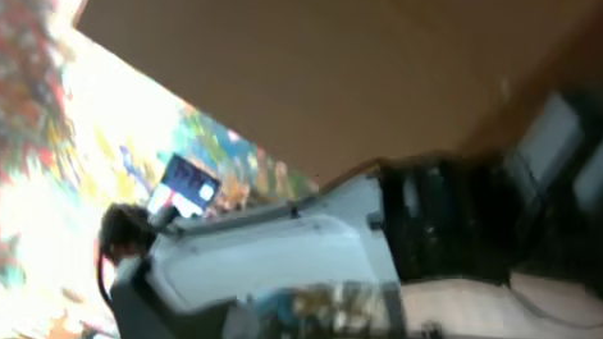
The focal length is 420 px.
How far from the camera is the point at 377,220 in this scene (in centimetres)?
26.0

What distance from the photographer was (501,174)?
0.276 m

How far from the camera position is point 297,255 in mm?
277

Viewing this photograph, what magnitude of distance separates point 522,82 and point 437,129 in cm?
17.6

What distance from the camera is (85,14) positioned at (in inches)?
31.25

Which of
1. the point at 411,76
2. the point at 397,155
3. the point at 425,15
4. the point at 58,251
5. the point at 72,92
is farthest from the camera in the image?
the point at 58,251

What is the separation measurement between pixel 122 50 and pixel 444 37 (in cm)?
62.2

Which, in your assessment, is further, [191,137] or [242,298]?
[191,137]

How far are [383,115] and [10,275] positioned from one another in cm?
287.2

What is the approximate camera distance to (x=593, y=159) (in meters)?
0.221

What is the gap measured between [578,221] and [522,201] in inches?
1.23

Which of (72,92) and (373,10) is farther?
(72,92)

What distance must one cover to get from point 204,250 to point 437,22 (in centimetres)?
64.4

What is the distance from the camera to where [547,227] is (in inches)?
9.50

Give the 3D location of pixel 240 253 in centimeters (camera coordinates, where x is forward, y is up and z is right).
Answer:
(28.7, -5.9, -4.3)

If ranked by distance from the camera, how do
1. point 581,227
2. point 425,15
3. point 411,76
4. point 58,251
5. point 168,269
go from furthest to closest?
1. point 58,251
2. point 411,76
3. point 425,15
4. point 168,269
5. point 581,227

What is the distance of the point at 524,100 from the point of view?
0.765m

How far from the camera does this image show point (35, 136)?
2397 millimetres

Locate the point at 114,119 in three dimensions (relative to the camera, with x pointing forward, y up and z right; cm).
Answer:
(237.7, 28.6, -107.6)

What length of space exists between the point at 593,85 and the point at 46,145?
263.8 cm

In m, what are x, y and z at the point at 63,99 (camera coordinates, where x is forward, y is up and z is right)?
(2.336, 0.399, -1.352)

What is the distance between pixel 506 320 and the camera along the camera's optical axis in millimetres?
551
